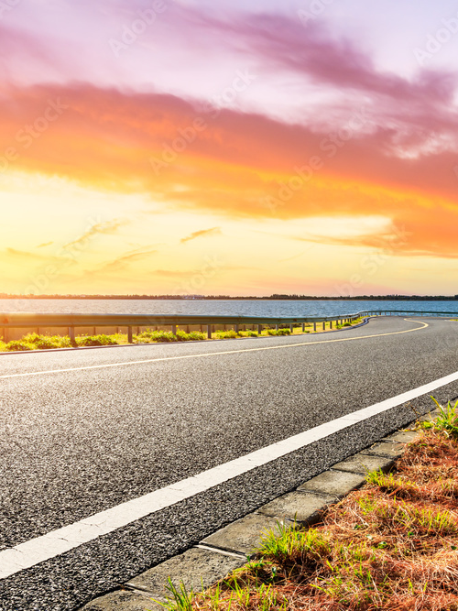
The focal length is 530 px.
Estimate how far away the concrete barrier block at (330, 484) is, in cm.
313.9
